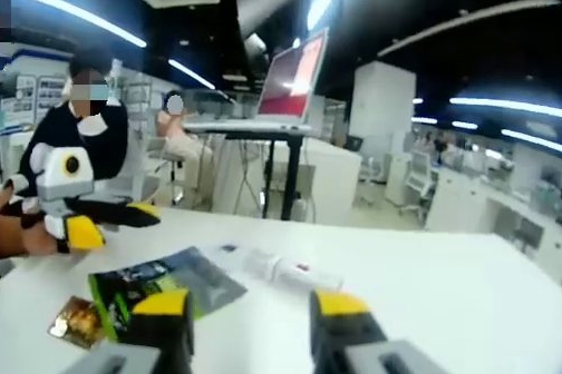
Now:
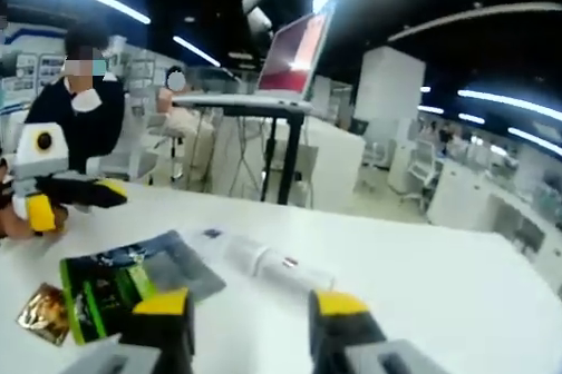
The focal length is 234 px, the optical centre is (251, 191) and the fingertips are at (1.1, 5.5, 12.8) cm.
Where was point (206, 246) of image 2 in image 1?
[225, 259]
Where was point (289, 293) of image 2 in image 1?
[302, 295]
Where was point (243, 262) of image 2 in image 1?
[260, 271]
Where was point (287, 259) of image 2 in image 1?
[298, 266]
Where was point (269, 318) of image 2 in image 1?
[284, 320]
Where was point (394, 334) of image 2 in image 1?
[395, 334]
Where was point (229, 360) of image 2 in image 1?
[241, 362]
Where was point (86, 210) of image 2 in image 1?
[115, 230]
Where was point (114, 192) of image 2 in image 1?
[146, 213]
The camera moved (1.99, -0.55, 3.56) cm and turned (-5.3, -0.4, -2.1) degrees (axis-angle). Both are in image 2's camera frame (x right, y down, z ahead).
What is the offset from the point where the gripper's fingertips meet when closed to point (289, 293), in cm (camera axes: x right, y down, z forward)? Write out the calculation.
Match in image 1: (302, 295)
Lens distortion: too large to triangulate
Depth ≈ 22.4 cm
Right of the camera ≈ 3.9 cm
Down from the camera ≈ 10.5 cm
Offset = (right, down, depth) - fingertips = (3.9, 10.5, 22.4) - (1.1, 5.5, 12.8) = (2.8, 5.0, 9.6) cm
Between the fingers? no
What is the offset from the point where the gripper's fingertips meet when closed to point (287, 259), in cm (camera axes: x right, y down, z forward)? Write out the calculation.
Match in image 1: (298, 266)
Lens distortion: too large to triangulate
Depth ≈ 23.7 cm
Right of the camera ≈ 3.8 cm
Down from the camera ≈ 7.2 cm
Offset = (right, down, depth) - fingertips = (3.8, 7.2, 23.7) - (1.1, 5.5, 12.8) = (2.7, 1.7, 10.9) cm
Between the fingers? no
